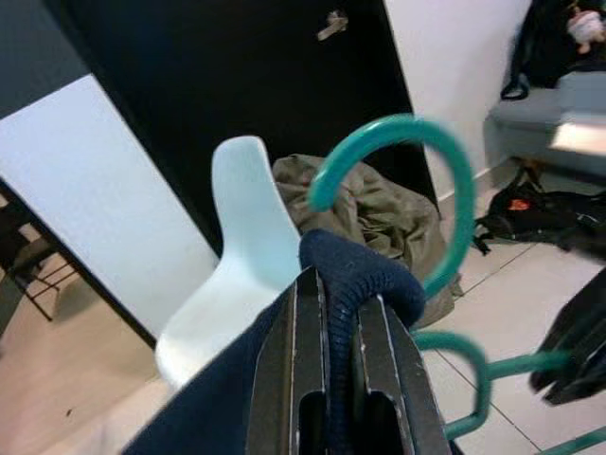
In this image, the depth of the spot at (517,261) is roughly 120.5 cm.
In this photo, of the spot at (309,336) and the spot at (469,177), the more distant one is the spot at (469,177).
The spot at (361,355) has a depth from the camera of 7.3 cm.
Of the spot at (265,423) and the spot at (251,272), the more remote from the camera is the spot at (251,272).
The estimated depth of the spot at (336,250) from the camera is 10.0 cm.
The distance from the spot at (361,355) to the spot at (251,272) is 96.2 cm.
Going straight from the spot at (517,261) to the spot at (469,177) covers 126.0 cm.
